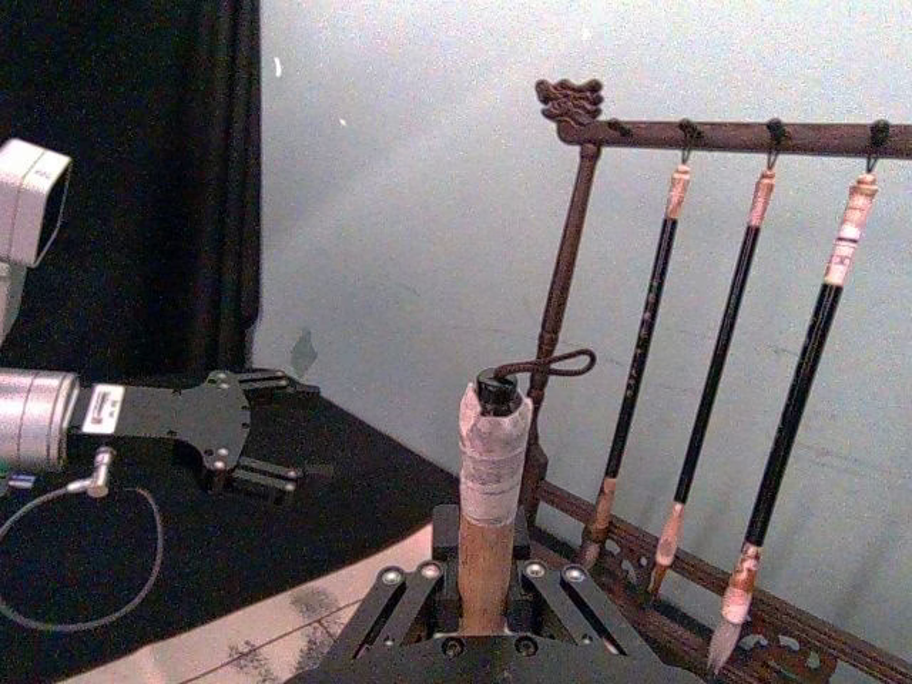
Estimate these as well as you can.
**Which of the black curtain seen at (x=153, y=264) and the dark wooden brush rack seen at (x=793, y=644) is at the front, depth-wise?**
The dark wooden brush rack

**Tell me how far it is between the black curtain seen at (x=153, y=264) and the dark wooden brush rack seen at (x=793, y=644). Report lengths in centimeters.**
91.9 centimetres

